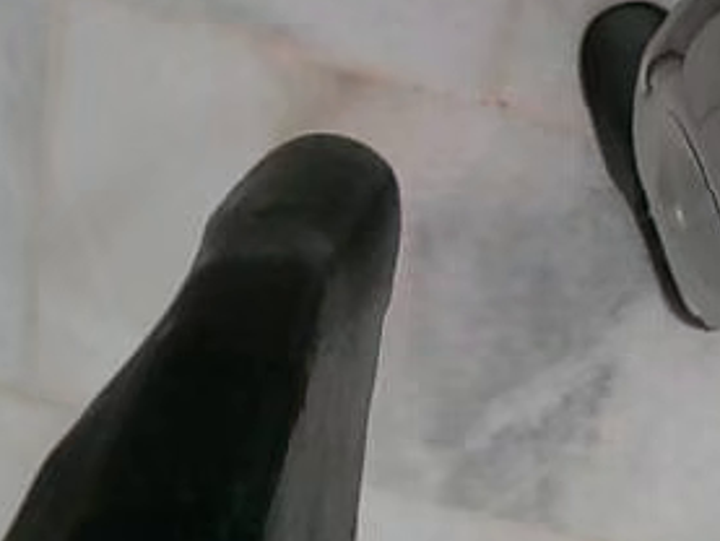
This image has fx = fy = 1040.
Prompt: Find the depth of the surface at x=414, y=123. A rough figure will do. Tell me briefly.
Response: Looks like 60 cm.

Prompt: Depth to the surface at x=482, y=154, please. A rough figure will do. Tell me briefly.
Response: The camera is 60 cm from the surface at x=482, y=154.

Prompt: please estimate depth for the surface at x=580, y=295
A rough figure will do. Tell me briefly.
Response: Close to 61 cm.

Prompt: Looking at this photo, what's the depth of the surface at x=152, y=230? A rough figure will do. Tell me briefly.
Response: It's roughly 66 cm from the lens.

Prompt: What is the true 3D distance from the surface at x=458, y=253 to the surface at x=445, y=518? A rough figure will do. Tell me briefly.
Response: About 17 cm apart.

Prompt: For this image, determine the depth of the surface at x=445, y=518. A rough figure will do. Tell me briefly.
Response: About 66 cm.

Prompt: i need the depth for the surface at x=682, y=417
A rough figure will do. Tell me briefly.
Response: Estimated at 61 cm.

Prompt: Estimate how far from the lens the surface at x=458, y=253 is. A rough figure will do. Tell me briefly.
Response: It's roughly 62 cm from the lens.

